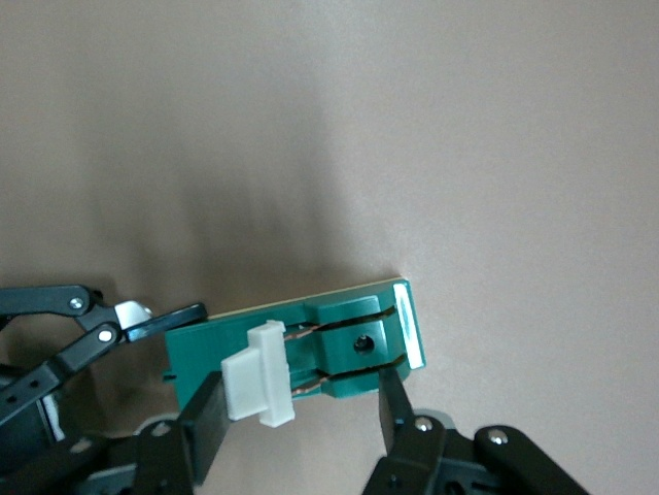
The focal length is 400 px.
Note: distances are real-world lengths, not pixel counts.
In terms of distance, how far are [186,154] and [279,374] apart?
0.133m

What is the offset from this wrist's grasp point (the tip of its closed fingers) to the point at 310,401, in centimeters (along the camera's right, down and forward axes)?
(-0.1, 2.3, 5.1)

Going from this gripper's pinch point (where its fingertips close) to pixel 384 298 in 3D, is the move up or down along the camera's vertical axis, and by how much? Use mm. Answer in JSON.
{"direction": "up", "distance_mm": 38}

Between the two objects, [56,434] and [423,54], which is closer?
[56,434]

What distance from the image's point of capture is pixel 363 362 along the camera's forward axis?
0.169 meters

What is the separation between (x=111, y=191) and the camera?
0.703 ft

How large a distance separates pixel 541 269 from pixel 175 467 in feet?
0.656

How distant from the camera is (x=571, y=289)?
0.217m

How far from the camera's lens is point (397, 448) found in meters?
0.103

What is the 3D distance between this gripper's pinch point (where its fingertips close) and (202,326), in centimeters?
5.9

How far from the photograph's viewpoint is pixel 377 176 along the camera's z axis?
0.216 meters

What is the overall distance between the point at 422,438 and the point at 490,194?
0.150m

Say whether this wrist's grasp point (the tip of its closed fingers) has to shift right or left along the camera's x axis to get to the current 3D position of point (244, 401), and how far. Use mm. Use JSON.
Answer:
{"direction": "left", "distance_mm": 21}

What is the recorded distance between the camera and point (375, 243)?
0.216 metres

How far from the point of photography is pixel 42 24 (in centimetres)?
21.5

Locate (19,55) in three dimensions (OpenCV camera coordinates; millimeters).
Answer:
(-170, -105, 214)

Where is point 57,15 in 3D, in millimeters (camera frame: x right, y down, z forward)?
(-149, -127, 215)

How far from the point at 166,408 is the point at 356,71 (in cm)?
21.0

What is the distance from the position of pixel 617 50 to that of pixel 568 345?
0.165 metres

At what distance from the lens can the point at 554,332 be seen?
8.53 inches

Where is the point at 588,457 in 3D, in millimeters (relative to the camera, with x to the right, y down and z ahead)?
(140, 114, 216)

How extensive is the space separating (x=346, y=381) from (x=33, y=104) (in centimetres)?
22.0

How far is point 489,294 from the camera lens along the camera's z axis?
0.711ft

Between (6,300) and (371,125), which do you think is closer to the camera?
(6,300)
